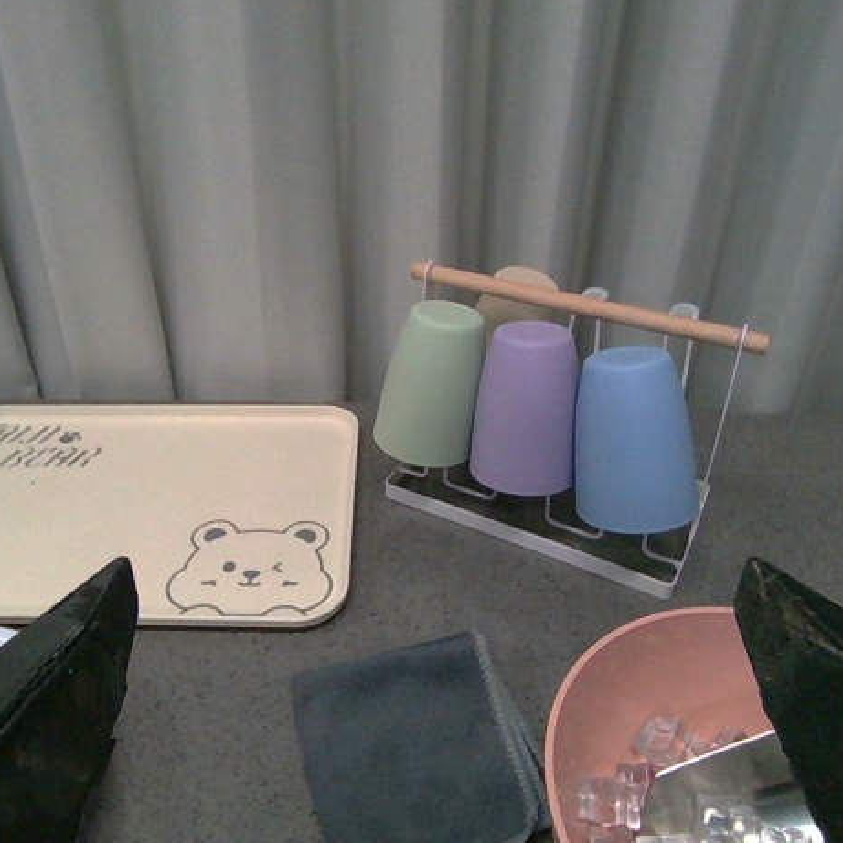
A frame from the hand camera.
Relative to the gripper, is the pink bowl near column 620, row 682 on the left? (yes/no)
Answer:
No
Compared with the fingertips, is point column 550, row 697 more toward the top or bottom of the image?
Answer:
Bottom
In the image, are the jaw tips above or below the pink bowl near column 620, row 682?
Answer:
Above
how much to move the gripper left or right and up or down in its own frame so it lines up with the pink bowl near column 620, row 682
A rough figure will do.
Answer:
Right: 12 cm, down: 22 cm
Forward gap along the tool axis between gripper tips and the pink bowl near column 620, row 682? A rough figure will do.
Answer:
16 cm
